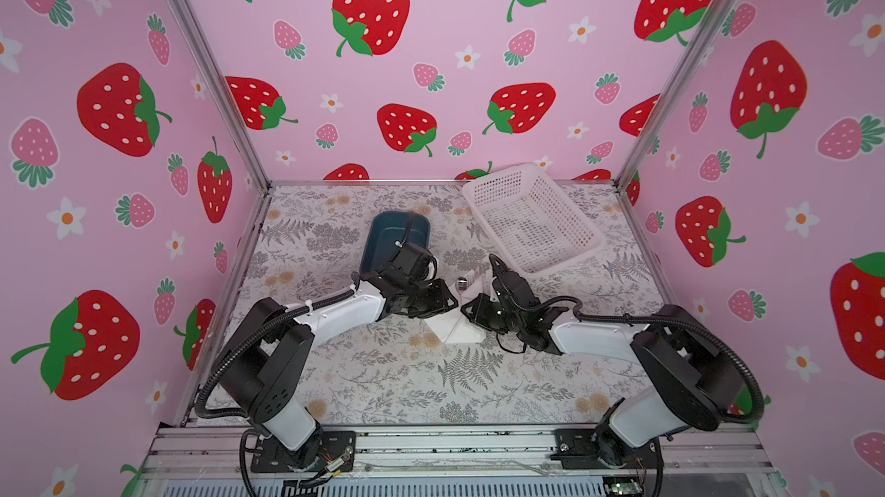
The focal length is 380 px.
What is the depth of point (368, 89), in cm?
103.0
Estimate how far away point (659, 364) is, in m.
0.461
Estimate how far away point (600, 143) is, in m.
1.176
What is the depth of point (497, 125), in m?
1.124
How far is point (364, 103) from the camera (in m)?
1.068
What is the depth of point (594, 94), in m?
1.048
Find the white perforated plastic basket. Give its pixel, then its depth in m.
(534, 228), 1.123 m
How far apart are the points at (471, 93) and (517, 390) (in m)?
0.758
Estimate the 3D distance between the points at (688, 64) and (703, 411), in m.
0.858
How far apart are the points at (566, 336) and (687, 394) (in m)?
0.197
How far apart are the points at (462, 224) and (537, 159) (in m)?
0.338
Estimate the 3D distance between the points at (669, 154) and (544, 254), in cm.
44.4
